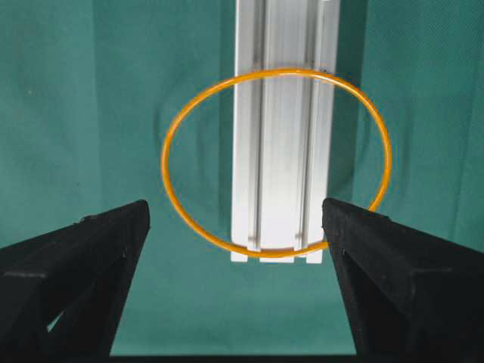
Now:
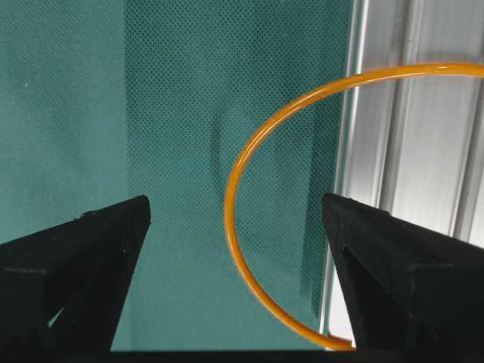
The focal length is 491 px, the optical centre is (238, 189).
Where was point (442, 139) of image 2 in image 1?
[291, 115]
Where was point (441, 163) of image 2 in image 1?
[293, 129]
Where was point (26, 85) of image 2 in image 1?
[29, 91]
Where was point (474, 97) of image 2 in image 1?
[306, 89]
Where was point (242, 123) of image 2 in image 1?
[172, 111]
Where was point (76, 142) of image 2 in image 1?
[64, 128]
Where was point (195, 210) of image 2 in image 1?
[146, 171]
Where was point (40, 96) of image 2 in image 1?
[39, 99]
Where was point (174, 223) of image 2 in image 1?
[132, 181]
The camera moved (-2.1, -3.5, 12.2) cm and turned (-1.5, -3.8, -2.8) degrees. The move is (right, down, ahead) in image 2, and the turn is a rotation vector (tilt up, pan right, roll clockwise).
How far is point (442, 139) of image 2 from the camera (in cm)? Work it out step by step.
Same point in image 1: (291, 115)
Lens distortion: small
Corrected for the turn = (291, 115) rotated by (1.5, 3.8, 2.8) degrees = (328, 105)
Disparity in x = 328 - 442 = -114 px
Pixels from centre = 328 - 238 = 90 px
Depth = (focal length * move right - pixels from centre * move ahead) / disparity = (491 * (-2.1) - 90 * 12.2) / (-114) = (-1031.1 - 1098) / (-114) = -2129.1 / (-114) = 18.7 cm
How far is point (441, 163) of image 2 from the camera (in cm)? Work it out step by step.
Same point in image 1: (293, 129)
Lens distortion: small
Corrected for the turn = (293, 129) rotated by (1.5, 3.8, 2.8) degrees = (330, 119)
Disparity in x = 330 - 441 = -111 px
Pixels from centre = 330 - 238 = 92 px
Depth = (focal length * move right - pixels from centre * move ahead) / disparity = (491 * (-2.1) - 92 * 12.2) / (-111) = (-1031.1 - 1122.4) / (-111) = -2153.5 / (-111) = 19.4 cm
